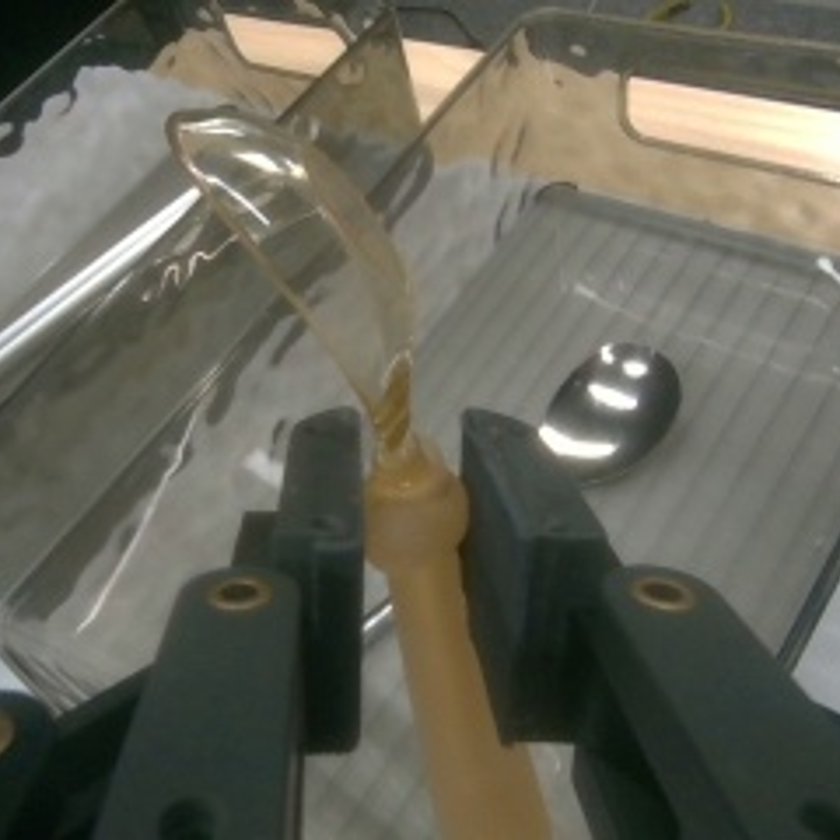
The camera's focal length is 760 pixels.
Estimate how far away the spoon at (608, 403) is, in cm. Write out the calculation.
Real span ~ 3.3 cm
Edge pixels: (574, 370), (651, 446)
Span in pixels = sqrt((651 - 574)**2 + (446 - 370)**2) = 108 px
Depth = focal length * real span / span in pixels = 760 * 3.3 / 108 = 23.2 cm
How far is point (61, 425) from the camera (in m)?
0.247
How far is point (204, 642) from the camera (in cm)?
6.2
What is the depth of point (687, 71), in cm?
24.3
